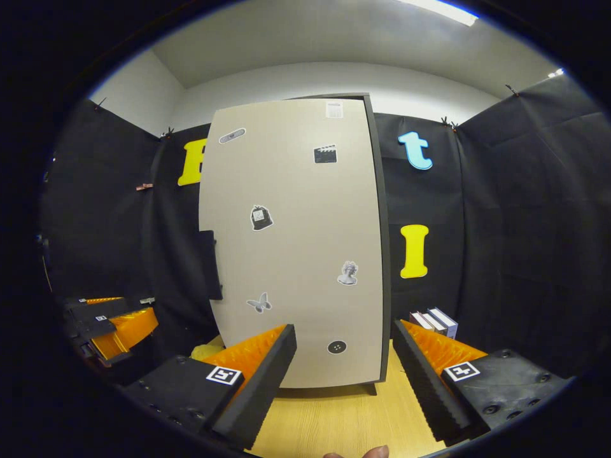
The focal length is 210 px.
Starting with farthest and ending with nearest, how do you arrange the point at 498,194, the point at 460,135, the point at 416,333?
the point at 460,135 > the point at 498,194 > the point at 416,333

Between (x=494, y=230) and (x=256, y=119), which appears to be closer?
(x=256, y=119)

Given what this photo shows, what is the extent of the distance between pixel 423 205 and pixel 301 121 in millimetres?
723

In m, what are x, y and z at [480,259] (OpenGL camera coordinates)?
(0.761, -0.151, -0.645)

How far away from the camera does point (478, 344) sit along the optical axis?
52.7 centimetres

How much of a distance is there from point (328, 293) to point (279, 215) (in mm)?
165

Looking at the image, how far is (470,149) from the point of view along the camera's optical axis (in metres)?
0.666

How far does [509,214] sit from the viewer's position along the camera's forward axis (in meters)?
0.482

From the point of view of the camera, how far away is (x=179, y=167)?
0.824 meters

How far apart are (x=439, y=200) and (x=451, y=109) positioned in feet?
2.511

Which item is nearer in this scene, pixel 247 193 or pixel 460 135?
pixel 247 193

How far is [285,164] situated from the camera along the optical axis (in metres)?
0.328

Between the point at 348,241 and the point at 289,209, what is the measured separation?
0.366 ft

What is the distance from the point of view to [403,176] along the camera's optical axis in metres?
0.816

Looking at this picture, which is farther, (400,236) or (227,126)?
(400,236)

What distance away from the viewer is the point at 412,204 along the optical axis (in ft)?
2.654

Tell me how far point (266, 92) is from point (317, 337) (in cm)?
138.0

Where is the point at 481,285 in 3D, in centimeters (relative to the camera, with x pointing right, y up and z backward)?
(76.2, -28.8, -61.4)

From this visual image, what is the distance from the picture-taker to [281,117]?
0.332 metres

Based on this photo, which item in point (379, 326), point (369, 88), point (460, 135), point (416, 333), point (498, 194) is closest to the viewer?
point (416, 333)

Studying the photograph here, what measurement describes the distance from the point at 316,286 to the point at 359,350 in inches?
6.86

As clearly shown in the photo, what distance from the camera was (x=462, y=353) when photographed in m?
0.064

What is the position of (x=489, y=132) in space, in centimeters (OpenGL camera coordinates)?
(77.1, 50.3, -51.2)
